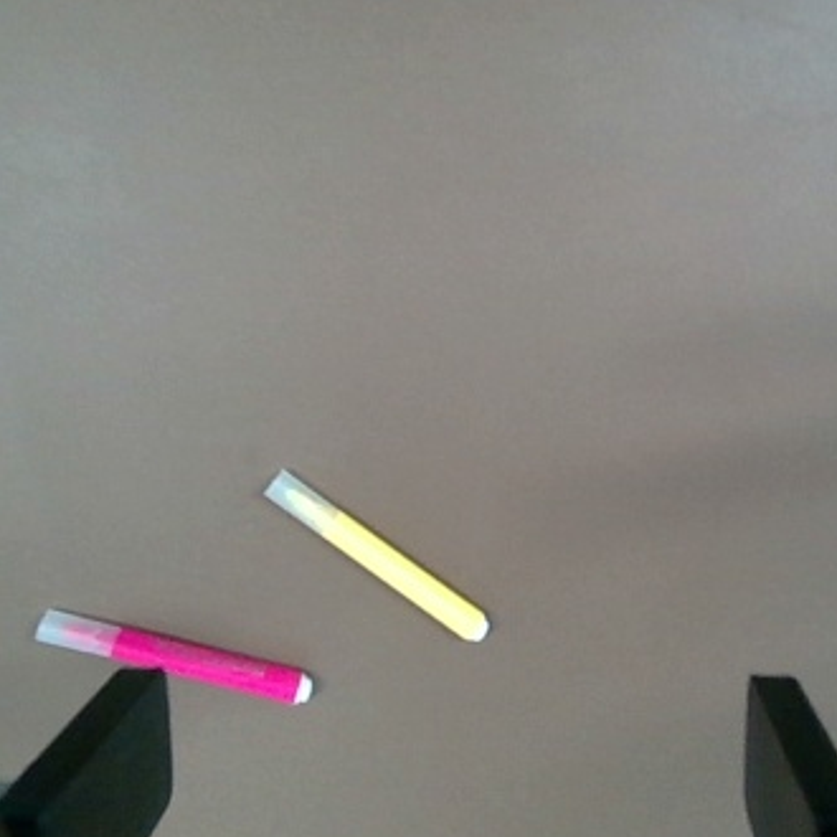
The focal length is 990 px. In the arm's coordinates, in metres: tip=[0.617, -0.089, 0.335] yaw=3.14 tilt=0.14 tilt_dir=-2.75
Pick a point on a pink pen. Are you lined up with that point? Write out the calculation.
Pink pen: pixel (138, 648)
Spot straight below the gripper: (415, 423)
Gap right in the image ≈ -0.137 m
Gap up in the image ≈ -0.105 m
Image right, in the arm's axes = (cos(yaw), sin(yaw)) = (cos(3.14), sin(3.14)) = (-1.000, 0.002)
Image up, in the arm's axes = (-sin(yaw), cos(yaw)) = (-0.002, -1.000)
Move = gap right · image right + gap up · image up = -0.137 · (-1.000, 0.002) + (-0.105) · (-0.002, -1.000) = (0.137, 0.105) m
New position = tip + move = (0.617, -0.089) + (0.137, 0.105) = (0.754, 0.016) m
Distance to move = √(0.137² + 0.105²) = 0.173 m
Lined up (within 0.02 m)? 0.173 ≥ 0.02, so no
